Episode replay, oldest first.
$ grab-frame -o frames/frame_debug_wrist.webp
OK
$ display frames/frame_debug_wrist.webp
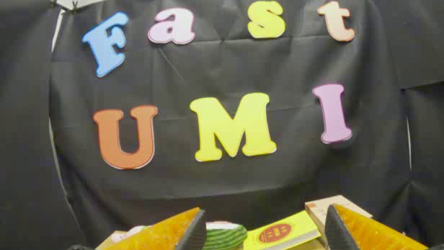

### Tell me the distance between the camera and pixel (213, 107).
1.003 metres.

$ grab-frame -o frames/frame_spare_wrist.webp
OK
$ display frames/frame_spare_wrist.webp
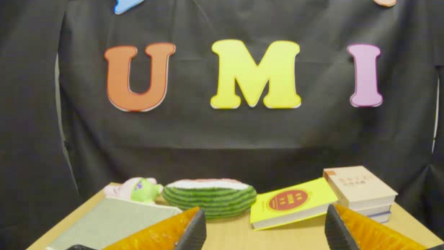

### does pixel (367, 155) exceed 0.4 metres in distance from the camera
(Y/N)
Y.

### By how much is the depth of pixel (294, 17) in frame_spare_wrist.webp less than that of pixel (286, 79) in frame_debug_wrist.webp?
0.179 metres.

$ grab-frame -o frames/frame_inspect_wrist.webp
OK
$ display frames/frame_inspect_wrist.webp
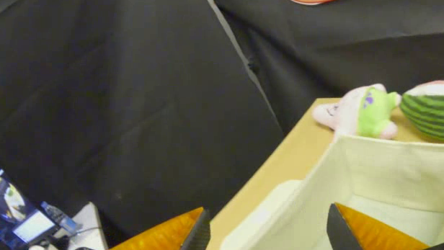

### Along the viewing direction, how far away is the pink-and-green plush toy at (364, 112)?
0.406 metres.

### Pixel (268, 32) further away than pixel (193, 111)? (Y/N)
N.

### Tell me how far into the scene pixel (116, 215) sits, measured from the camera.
0.862 metres.

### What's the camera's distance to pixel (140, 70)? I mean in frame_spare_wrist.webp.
0.909 metres.

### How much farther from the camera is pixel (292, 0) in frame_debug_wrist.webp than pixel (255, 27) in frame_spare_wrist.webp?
0.184 metres.

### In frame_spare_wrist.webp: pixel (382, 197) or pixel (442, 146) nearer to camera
Pixel (382, 197).

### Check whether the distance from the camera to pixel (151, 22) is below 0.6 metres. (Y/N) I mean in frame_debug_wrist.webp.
N.

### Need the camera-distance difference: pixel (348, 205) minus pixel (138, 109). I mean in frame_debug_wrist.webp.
-0.272 metres.

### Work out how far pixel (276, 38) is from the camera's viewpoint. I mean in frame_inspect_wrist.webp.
0.731 metres.

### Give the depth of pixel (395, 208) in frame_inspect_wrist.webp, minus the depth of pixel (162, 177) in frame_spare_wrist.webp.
-0.694 metres.

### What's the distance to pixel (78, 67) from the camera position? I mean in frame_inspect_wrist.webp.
0.708 metres.

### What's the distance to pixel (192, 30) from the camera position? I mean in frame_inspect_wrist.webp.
0.817 metres.

